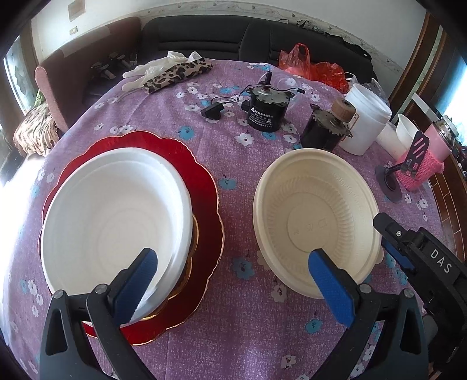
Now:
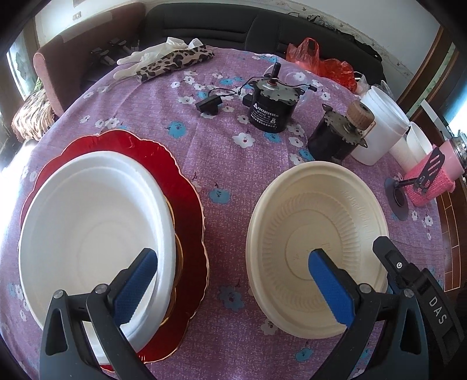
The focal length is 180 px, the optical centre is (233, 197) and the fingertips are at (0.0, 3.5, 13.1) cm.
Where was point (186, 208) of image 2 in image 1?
[202, 192]
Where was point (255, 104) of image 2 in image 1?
[253, 108]
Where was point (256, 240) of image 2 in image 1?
[260, 217]
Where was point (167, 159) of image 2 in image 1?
[185, 152]
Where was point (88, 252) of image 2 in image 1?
[110, 238]
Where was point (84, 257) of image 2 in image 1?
[106, 243]
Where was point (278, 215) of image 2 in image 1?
[277, 196]
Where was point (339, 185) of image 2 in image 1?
[328, 169]
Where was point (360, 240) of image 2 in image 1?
[353, 216]
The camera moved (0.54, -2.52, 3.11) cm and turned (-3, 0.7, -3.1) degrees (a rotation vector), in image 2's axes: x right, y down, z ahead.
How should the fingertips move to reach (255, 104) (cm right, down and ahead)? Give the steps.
In image 1: (253, 108)
Lens distortion: too large to triangulate
Depth by eye ≈ 20.2 cm
Right of the camera ≈ 2.8 cm
Down from the camera ≈ -11.5 cm
Offset = (right, down, depth) - fingertips = (2.8, -11.5, 20.2) - (0.0, 3.5, 13.1) = (2.8, -15.0, 7.1) cm
Between the fingers? no
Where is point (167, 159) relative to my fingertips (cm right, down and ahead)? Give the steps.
In image 1: (185, 152)
Lens distortion: small
Without the rotation = (185, 152) rotated by (3, -0.7, 3.1) degrees = (185, 139)
Parallax in y = 139 - 159 = -20 px
Pixels from centre = 139 - 197 = -58 px
Depth = (focal length * move down - pixels from centre * move ahead) / parallax = (180 * (-2.52) - (-58) * 3.11) / (-20) = (-453.6 - (-180.38)) / (-20) = -273.22 / (-20) = 13.7 cm
Right of the camera ≈ -5.3 cm
Down from the camera ≈ -3.0 cm
Offset = (right, down, depth) - fingertips = (-5.3, -3.0, 13.7) - (0.0, 3.5, 13.1) = (-5.3, -6.5, 0.6) cm
Between the fingers? no
